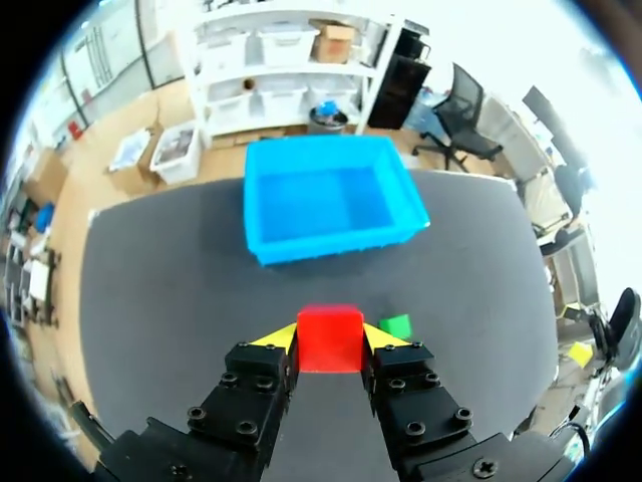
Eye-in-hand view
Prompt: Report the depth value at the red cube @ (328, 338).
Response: approximately 0.097 m

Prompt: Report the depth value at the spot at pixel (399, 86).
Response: approximately 1.142 m

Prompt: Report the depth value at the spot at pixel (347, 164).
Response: approximately 0.346 m

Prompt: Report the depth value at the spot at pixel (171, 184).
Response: approximately 1.096 m

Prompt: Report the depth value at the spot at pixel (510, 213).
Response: approximately 0.431 m

